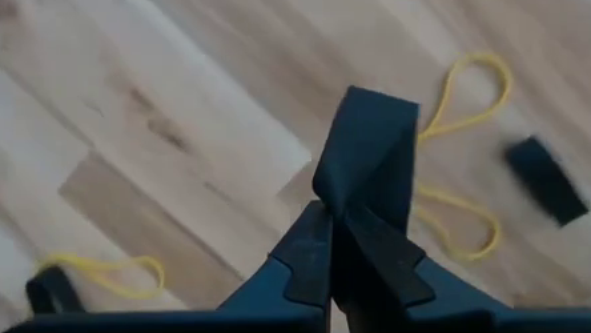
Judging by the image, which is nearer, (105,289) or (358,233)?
(358,233)

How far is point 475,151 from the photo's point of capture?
24.5 cm

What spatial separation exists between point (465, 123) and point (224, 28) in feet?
0.479

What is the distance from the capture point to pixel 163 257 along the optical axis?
281 mm

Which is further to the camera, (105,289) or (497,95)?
(105,289)

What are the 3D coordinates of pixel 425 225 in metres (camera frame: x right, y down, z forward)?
(0.077, 0.035, 0.258)

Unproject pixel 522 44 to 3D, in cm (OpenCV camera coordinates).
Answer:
(12.2, -6.6, 22.8)

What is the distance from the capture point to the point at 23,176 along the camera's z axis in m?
0.277

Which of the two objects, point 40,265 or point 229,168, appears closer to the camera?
point 229,168

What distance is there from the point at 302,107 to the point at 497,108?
108 mm

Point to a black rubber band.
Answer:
(370, 145)

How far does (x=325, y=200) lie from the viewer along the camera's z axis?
0.103 meters

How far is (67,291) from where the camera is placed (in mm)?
287

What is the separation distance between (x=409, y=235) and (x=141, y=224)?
16.7cm

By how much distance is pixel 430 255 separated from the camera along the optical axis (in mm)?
263

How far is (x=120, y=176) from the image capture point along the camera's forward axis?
270 mm

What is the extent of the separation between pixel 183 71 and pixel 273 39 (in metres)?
0.056

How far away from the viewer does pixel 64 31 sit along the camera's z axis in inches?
9.88
